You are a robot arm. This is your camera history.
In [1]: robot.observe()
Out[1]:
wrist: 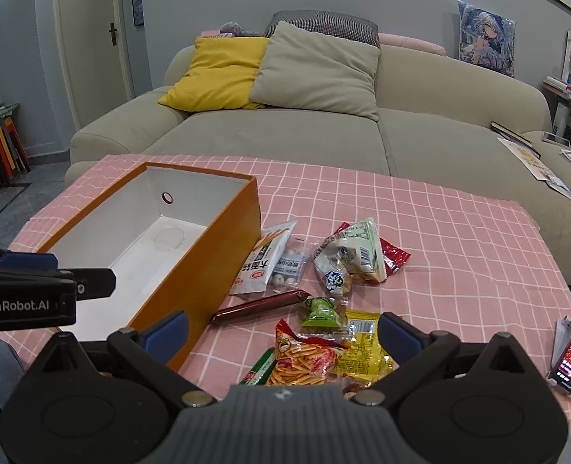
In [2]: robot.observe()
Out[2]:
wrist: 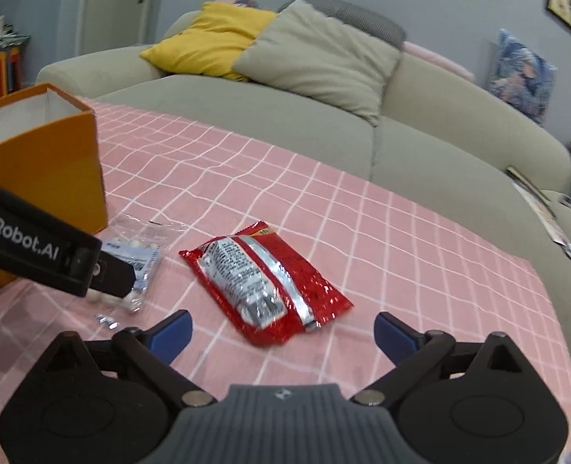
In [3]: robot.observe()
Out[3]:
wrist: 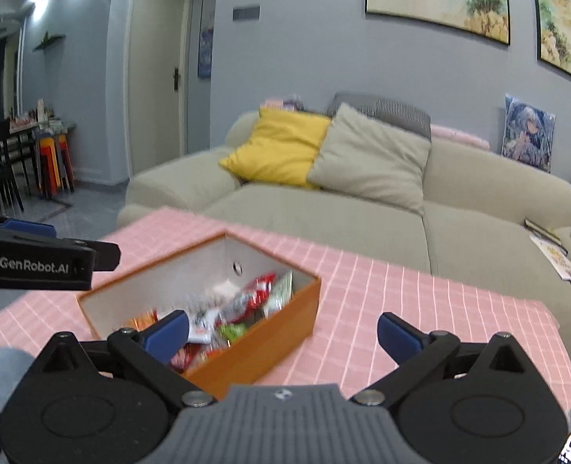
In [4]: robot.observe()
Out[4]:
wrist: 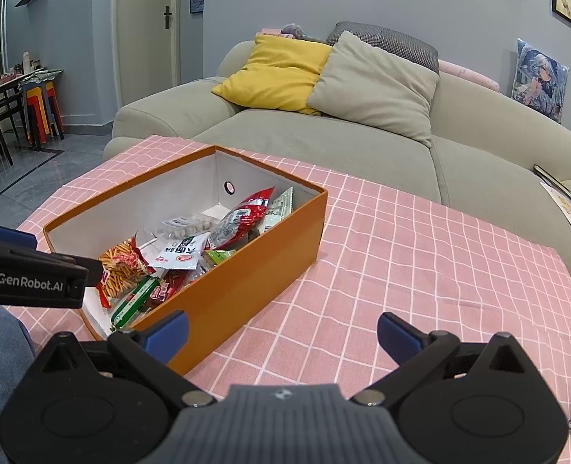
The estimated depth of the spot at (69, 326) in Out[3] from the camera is 39.5 centimetres.
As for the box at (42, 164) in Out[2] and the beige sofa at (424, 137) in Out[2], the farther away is the beige sofa.
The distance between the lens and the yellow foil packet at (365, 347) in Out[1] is 29.3 centimetres.
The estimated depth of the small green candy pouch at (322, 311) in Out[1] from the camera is 30.0 centimetres.
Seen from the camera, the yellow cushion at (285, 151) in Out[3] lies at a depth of 112.4 centimetres.
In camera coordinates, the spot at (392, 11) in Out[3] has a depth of 105.6 centimetres.
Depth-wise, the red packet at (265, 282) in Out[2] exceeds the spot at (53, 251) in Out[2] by 12.3 centimetres.
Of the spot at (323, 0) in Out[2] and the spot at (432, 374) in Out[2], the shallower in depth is the spot at (432, 374) in Out[2].
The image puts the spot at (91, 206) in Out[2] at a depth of 20.7 centimetres.
